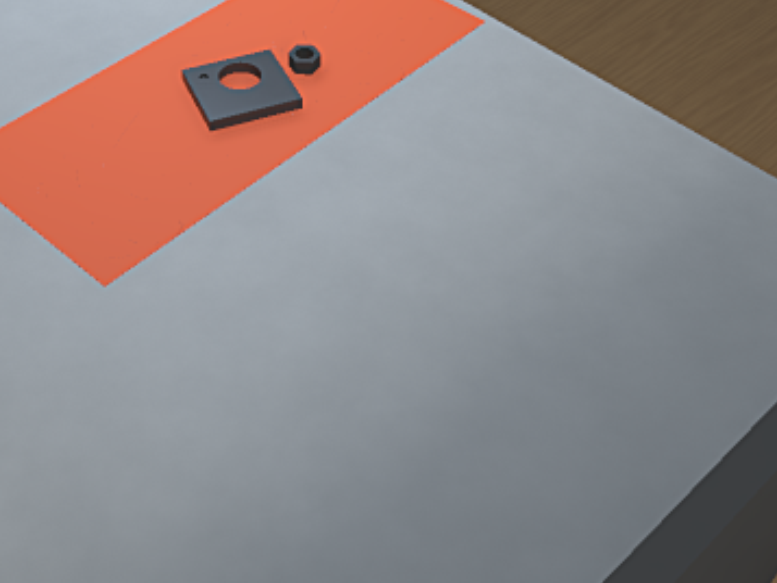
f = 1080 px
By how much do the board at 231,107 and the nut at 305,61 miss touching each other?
1cm

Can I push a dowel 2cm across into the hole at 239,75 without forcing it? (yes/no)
yes

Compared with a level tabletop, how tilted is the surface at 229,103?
1°

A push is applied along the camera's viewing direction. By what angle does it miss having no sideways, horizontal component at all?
41°

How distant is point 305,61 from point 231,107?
9cm

